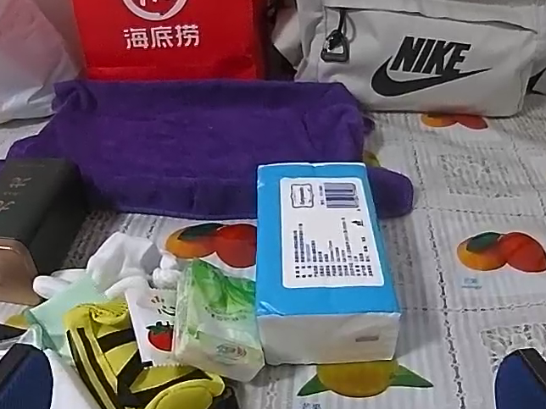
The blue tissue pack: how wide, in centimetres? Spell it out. nine centimetres
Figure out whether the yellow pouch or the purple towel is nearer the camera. the yellow pouch
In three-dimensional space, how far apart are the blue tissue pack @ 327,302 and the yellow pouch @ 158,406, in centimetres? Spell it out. twelve centimetres
